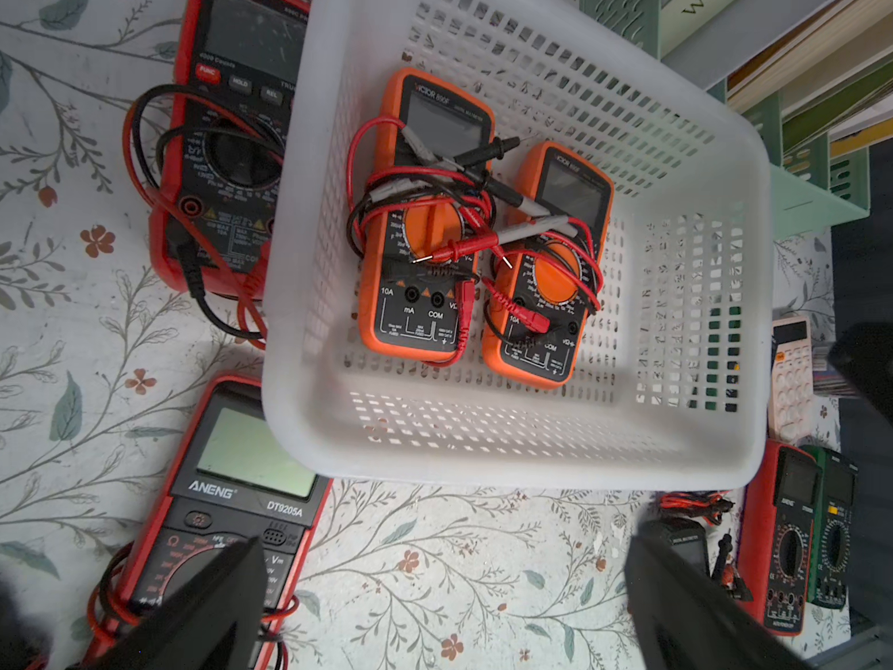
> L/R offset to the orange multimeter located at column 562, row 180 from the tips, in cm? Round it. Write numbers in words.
Right by nine centimetres
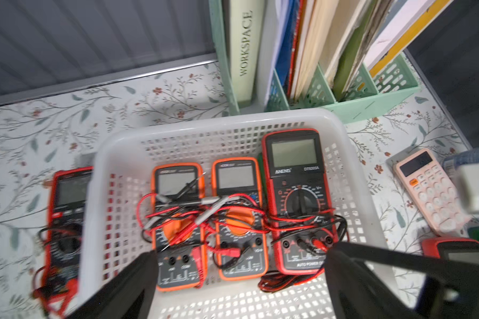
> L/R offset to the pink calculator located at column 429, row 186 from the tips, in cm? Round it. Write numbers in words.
Right by thirty-six centimetres
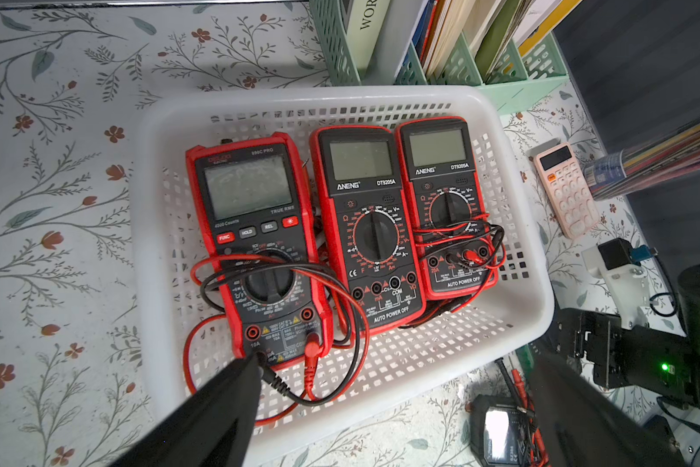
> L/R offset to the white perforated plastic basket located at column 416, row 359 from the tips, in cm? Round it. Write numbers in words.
Right by two centimetres
